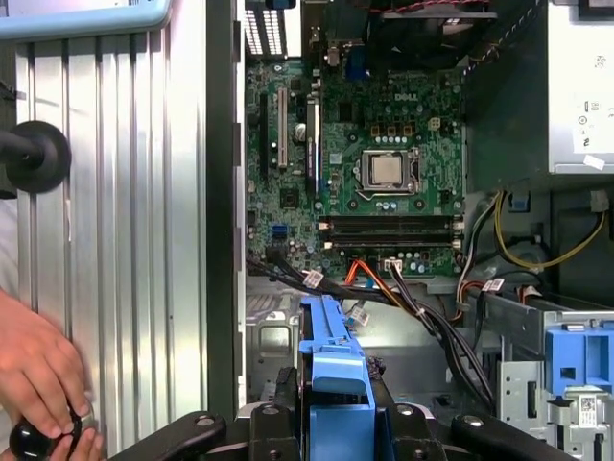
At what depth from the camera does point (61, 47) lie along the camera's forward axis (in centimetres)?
44.0

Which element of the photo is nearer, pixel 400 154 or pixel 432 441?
pixel 432 441

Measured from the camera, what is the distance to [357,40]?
38.6 cm

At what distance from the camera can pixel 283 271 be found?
1.229 ft

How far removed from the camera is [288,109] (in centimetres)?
42.3

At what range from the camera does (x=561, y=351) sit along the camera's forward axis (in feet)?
0.899

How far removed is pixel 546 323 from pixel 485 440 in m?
0.230

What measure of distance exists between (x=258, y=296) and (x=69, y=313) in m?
0.235

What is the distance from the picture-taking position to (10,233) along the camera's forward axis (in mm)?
445

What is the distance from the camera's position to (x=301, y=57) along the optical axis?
1.384 ft

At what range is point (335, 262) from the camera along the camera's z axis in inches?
16.65

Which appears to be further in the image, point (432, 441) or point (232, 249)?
point (232, 249)

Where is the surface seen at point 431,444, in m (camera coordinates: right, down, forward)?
(0.030, 0.051, 0.091)

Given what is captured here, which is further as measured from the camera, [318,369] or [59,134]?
[59,134]

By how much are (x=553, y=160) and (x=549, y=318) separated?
12.0cm

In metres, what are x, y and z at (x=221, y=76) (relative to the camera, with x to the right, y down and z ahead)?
(-0.062, -0.113, 0.270)

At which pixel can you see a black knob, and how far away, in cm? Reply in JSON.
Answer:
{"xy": [28, 440], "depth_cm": 39.7}

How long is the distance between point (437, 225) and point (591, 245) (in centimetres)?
14.6
